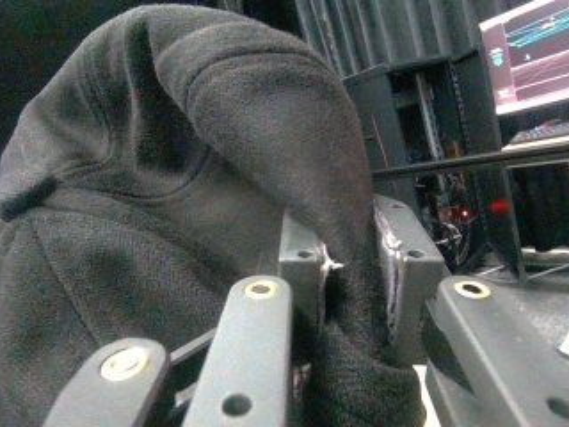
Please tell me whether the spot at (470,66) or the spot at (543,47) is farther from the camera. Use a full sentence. Seen from the camera, of the spot at (470,66) and the spot at (543,47) the further one is the spot at (470,66).
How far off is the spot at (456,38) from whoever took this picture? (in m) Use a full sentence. In this image, the depth of the spot at (456,38) is roughly 1.8 metres.
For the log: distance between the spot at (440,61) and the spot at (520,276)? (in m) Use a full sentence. The vector from the spot at (440,61) to the spot at (520,276) has a length of 1.1 metres.
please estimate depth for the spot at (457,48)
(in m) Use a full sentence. By my estimate, the spot at (457,48) is 1.8 metres from the camera.
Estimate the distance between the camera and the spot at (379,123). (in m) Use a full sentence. The camera depth at the spot at (379,123) is 1.7 metres.
